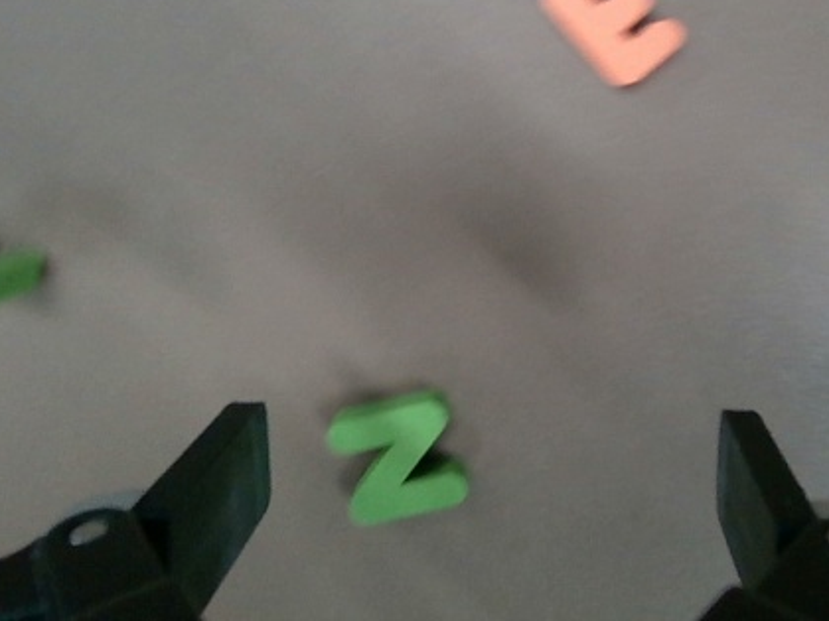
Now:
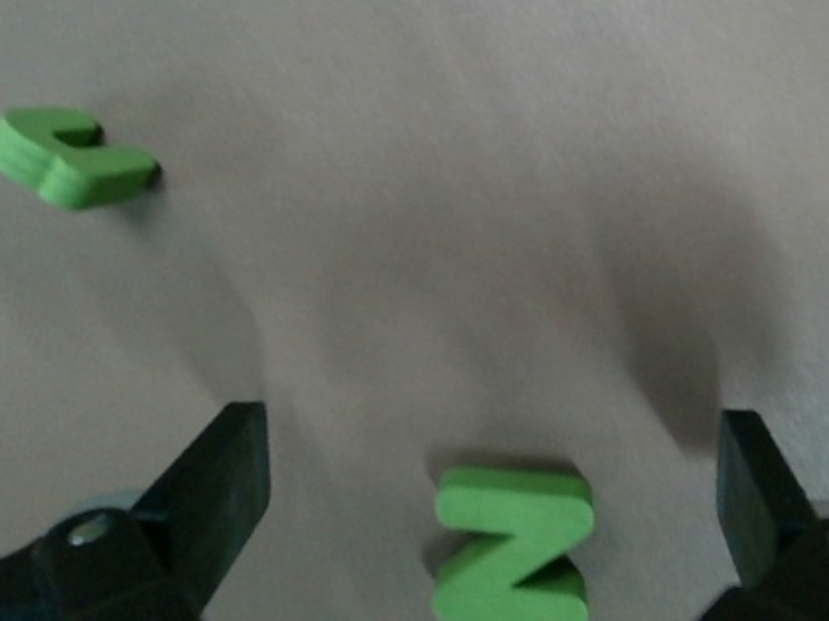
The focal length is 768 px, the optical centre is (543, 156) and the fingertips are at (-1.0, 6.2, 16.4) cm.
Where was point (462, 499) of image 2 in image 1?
[348, 430]
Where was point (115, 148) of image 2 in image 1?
[7, 253]
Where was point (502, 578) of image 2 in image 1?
[395, 478]
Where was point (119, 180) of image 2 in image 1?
[16, 276]
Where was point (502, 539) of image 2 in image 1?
[386, 449]
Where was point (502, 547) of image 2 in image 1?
[387, 455]
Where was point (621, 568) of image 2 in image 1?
[487, 443]
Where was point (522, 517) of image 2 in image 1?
[395, 428]
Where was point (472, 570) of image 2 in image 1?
[372, 480]
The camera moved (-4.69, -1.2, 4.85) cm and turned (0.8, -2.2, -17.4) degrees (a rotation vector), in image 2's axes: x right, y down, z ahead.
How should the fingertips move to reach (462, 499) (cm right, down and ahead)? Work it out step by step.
In image 1: (348, 430)
Lens distortion: small
With the camera's turn undone = (348, 430) rotated by (-0.8, 2.2, 17.4) degrees = (304, 373)
Parallax in x = 304 − 462 = -158 px
Pixels from centre = 304 − 543 = -239 px
Depth = (focal length × move right − pixels from centre × move ahead) ÷ parallax = (768 × (-4.69) − (-239) × 4.85) ÷ (-158) = (-3601.92 − (-1159.15)) ÷ (-158) = -2442.77 ÷ (-158) = 15.5 cm
Right of the camera = (x − centre x) × depth ÷ focal length = (462 − 543) × 15.5 ÷ 768 = -1.6 cm
Down from the camera = (y − centre y) × depth ÷ focal length = (499 − 156) × 15.5 ÷ 768 = 6.9 cm
From the fingertips = (right, down, depth) − fingertips = (-1.6, 6.9, 15.5) − (-1.0, 6.2, 16.4) = (-0.6, 0.7, -0.9) cm
Between the fingers? yes
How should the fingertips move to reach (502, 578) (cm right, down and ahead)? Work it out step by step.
In image 1: (395, 478)
Lens distortion: small
With the camera's turn undone = (395, 478) rotated by (-0.8, 2.2, 17.4) degrees = (334, 433)
Parallax in x = 334 − 502 = -168 px
Pixels from centre = 334 − 543 = -209 px
Depth = (focal length × move right − pixels from centre × move ahead) ÷ parallax = (768 × (-4.69) − (-209) × 4.85) ÷ (-168) = (-3601.92 − (-1013.65)) ÷ (-168) = -2588.27 ÷ (-168) = 15.4 cm
Right of the camera = (x − centre x) × depth ÷ focal length = (502 − 543) × 15.4 ÷ 768 = -0.8 cm
Down from the camera = (y − centre y) × depth ÷ focal length = (578 − 156) × 15.4 ÷ 768 = 8.5 cm
From the fingertips = (right, down, depth) − fingertips = (-0.8, 8.5, 15.4) − (-1.0, 6.2, 16.4) = (0.2, 2.3, -1.0) cm
Between the fingers? no
